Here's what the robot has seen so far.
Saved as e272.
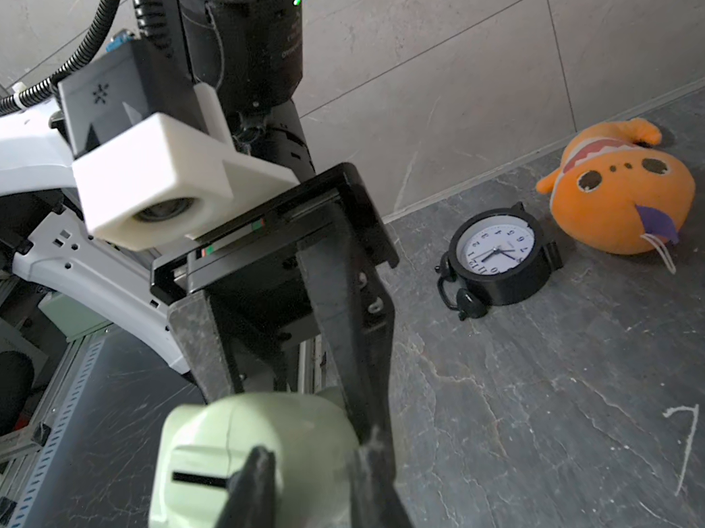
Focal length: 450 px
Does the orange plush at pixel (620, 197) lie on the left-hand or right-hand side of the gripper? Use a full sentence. The orange plush at pixel (620, 197) is positioned to the gripper's right.
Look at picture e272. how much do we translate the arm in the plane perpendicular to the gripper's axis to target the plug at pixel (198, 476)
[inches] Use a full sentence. The lateral and vertical move bringing the gripper in line with the plug at pixel (198, 476) is 1.1 in to the left and 0.4 in down.
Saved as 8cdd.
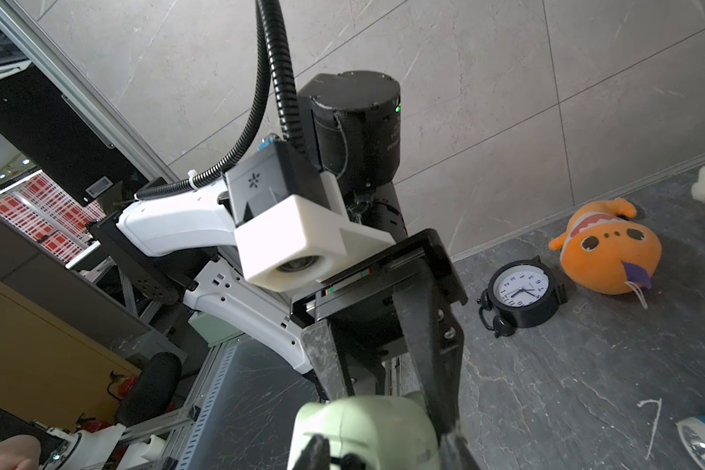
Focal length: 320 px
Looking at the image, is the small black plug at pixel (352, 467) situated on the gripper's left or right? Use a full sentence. Measured against the claw, the small black plug at pixel (352, 467) lies left.
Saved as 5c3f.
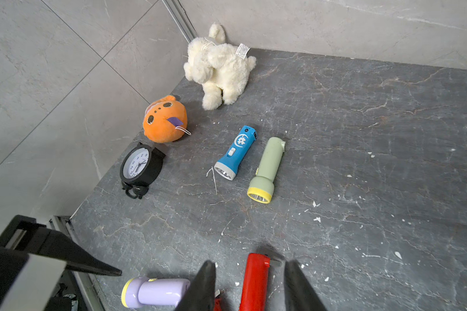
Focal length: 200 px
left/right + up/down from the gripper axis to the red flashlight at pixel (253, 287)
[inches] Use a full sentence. Getting the TCP in line with the red flashlight at pixel (253, 287) takes 0.0 in to the right and 8.0 in down.
